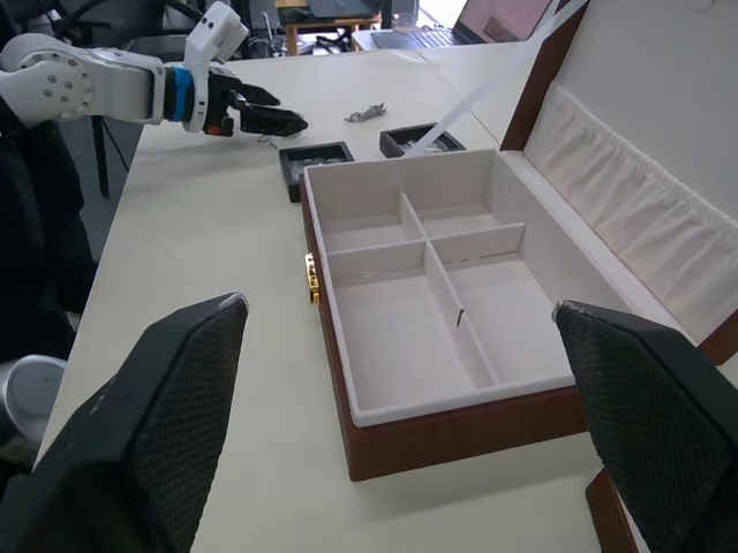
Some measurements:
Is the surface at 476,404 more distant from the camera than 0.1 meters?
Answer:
yep
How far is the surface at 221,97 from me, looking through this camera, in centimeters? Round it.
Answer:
45 centimeters
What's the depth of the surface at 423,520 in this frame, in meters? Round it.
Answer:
0.22 meters
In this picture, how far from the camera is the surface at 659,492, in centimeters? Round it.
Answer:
7 centimeters
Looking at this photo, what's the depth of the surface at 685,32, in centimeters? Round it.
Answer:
24 centimeters
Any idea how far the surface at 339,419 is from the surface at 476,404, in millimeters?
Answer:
82 millimeters
